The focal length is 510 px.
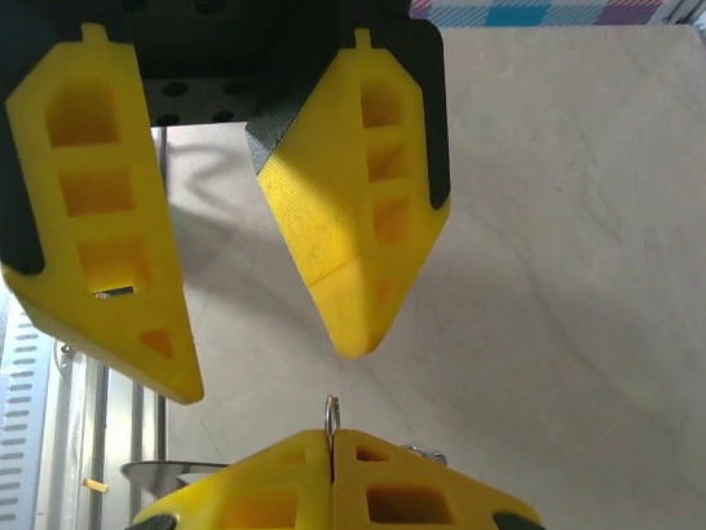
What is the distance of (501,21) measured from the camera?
74.4 centimetres

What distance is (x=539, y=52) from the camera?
0.667 meters

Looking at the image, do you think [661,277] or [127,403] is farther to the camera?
[661,277]

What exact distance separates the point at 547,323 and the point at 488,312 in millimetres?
58

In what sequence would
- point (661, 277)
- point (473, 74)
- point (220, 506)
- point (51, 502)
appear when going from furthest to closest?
point (473, 74) > point (661, 277) > point (51, 502) > point (220, 506)

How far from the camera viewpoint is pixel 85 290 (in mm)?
78

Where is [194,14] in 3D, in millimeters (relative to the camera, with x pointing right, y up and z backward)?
(-33, 52, -104)

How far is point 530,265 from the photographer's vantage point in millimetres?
521

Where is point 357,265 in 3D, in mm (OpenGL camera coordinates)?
(1, 0, -108)

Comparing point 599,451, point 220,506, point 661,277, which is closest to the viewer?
point 220,506

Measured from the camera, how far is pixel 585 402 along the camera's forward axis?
465 mm

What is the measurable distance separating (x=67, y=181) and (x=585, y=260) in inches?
21.07

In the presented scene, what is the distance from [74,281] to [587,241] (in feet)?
1.800

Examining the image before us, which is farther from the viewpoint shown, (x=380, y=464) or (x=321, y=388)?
(x=321, y=388)

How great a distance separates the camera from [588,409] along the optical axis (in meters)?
0.463

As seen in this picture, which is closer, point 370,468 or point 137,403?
point 370,468

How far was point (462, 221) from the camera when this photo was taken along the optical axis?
0.533 metres

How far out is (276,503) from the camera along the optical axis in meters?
0.071

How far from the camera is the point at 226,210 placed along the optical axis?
503 mm

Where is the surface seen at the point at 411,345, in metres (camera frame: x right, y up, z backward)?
(0.053, -0.074, -0.467)

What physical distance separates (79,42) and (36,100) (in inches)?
0.46

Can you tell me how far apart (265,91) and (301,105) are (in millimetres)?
22

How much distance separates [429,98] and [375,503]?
3.23 inches
